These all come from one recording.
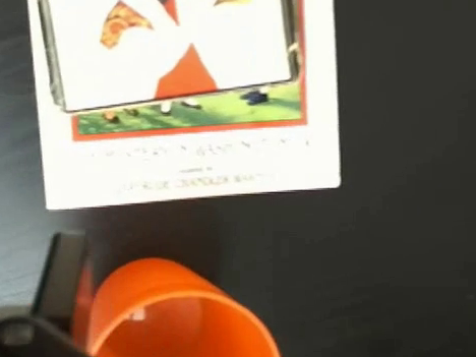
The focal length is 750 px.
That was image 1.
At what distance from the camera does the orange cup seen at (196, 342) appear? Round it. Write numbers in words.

thirty-six centimetres

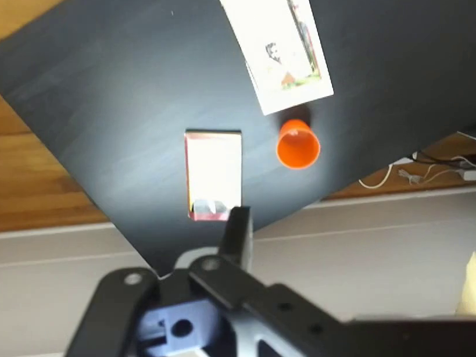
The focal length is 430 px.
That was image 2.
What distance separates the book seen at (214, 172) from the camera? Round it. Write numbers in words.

eighty-five centimetres

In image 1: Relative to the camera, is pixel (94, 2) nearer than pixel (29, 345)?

no

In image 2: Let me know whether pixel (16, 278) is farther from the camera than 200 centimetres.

no

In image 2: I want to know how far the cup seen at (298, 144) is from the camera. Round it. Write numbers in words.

eighty-two centimetres

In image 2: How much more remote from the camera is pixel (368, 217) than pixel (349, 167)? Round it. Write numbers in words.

forty-one centimetres

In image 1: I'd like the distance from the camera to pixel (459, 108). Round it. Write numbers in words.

thirty-eight centimetres

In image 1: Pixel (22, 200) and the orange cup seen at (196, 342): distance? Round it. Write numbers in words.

eleven centimetres

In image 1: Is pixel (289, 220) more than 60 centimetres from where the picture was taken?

no

